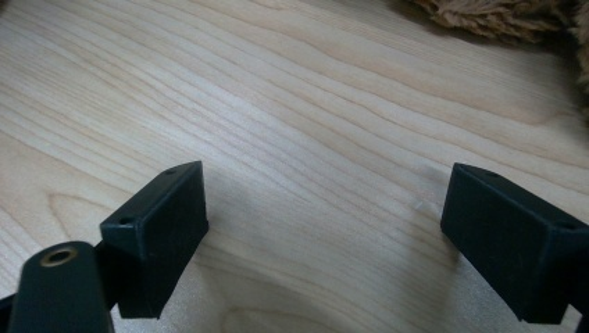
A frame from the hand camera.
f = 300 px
How far from the camera would you say the surface at (192,107) is in cm?
13
From the viewpoint of this shot, is the surface at (332,285) under 20 centimeters away?
Yes
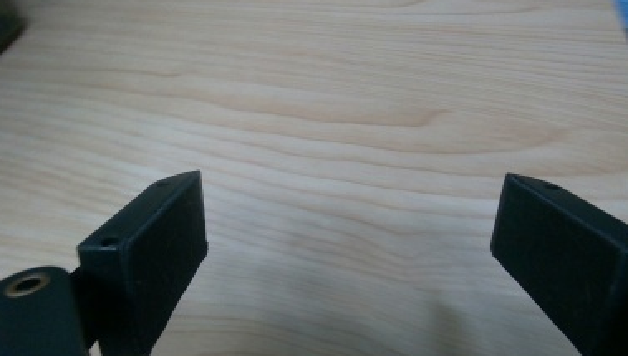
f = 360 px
How far from the camera would you say the surface at (267,146) is in cm?
16
From the viewpoint of this shot, is the surface at (536,197) under 3 centimeters away?
No
